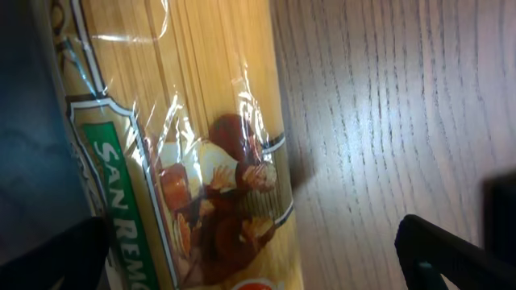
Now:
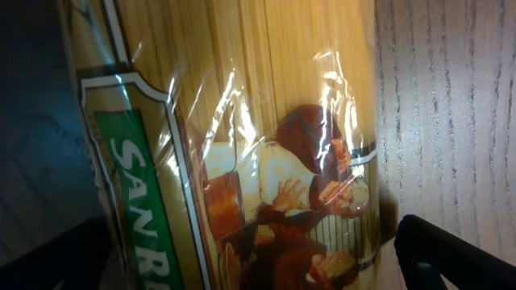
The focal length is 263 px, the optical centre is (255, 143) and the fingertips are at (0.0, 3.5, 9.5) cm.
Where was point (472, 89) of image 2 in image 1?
[354, 98]
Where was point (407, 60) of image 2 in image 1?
[308, 79]
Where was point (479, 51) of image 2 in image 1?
[355, 71]
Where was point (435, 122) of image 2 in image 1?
[332, 123]
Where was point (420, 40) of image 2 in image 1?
[315, 65]
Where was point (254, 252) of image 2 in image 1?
[200, 220]
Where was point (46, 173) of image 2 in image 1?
[17, 181]
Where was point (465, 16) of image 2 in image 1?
[343, 47]
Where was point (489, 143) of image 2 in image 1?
[370, 135]
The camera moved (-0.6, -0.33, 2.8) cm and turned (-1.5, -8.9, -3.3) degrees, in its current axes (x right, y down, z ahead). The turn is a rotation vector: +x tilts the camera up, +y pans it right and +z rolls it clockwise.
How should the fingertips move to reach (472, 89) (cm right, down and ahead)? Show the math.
Match in image 1: (354, 98)
Lens distortion: small
With the camera's turn undone = (354, 98) rotated by (1.5, 8.9, 3.3) degrees = (408, 95)
Shift in x = 408 - 472 = -64 px
Pixels from centre = 408 - 255 = 153 px
Depth = (focal length * move right - pixels from centre * move ahead) / shift = (263 * (-0.6) - 153 * 2.8) / (-64) = (-157.8 - 428.4) / (-64) = -586.2 / (-64) = 9.2 cm
Right of the camera = (x - centre x) * depth / focal length = (472 - 255) * 9.2 / 263 = 7.6 cm
Down from the camera = (y - centre y) * depth / focal length = (89 - 143) * 9.2 / 263 = -1.9 cm
From the fingertips = (right, down, depth) - fingertips = (7.6, -1.9, 9.2) - (0.0, 3.5, 9.5) = (7.6, -5.4, -0.3) cm
Would closing now pinch that exact spot? no
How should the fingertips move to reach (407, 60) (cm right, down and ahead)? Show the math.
Match in image 1: (308, 79)
Lens distortion: small
With the camera's turn undone = (308, 79) rotated by (1.5, 8.9, 3.3) degrees = (357, 73)
Shift in x = 357 - 407 = -50 px
Pixels from centre = 357 - 255 = 102 px
Depth = (focal length * move right - pixels from centre * move ahead) / shift = (263 * (-0.6) - 102 * 2.8) / (-50) = (-157.8 - 285.6) / (-50) = -443.4 / (-50) = 8.9 cm
Right of the camera = (x - centre x) * depth / focal length = (407 - 255) * 8.9 / 263 = 5.1 cm
Down from the camera = (y - centre y) * depth / focal length = (60 - 143) * 8.9 / 263 = -2.8 cm
From the fingertips = (right, down, depth) - fingertips = (5.1, -2.8, 8.9) - (0.0, 3.5, 9.5) = (5.1, -6.3, -0.6) cm
Would closing now pinch that exact spot? no
